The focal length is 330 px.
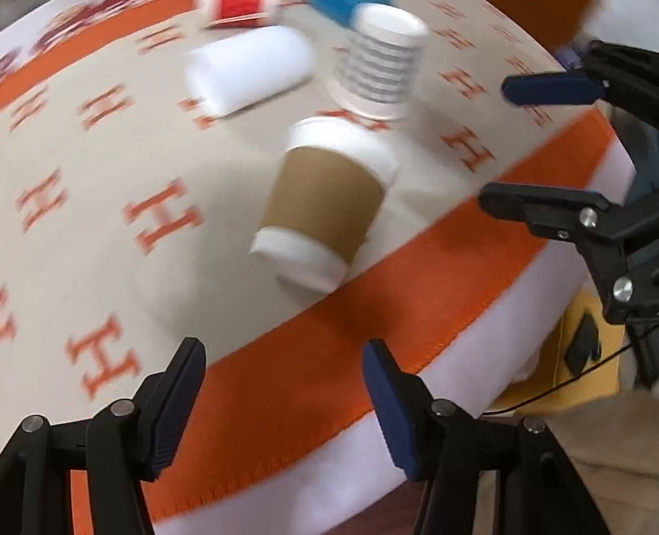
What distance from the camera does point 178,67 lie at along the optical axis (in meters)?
0.255

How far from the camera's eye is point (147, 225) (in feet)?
0.671

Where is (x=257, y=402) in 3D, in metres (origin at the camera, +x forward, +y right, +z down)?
(0.185, -0.042, 0.083)

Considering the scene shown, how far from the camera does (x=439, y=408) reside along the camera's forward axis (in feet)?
0.261

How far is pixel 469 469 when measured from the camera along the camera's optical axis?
0.190 feet

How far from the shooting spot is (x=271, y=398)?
0.614 feet

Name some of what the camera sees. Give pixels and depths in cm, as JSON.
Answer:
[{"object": "brown-sleeved cup", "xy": [325, 203], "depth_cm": 16.7}, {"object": "worktop", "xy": [26, 219], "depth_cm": 18.4}, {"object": "striped cup", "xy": [375, 63], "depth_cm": 21.4}, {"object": "plain white cup", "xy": [251, 67], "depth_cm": 20.9}, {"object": "red cup", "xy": [239, 1], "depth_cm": 24.4}]

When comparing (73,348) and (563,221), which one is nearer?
(563,221)

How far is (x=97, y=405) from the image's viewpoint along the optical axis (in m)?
0.161

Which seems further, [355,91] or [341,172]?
[355,91]

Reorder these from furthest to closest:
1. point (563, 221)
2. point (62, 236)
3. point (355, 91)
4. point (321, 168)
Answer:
point (355, 91) > point (62, 236) > point (321, 168) > point (563, 221)

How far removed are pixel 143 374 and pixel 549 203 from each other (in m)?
0.234

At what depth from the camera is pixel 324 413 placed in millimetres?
190

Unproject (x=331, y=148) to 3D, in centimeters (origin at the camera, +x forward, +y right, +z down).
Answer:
(16.6, 0.2, -6.3)

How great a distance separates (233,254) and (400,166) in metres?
0.150

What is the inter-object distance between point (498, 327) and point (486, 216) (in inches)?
3.67

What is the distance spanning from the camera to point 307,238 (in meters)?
0.168

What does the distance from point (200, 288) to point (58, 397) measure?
0.135 m
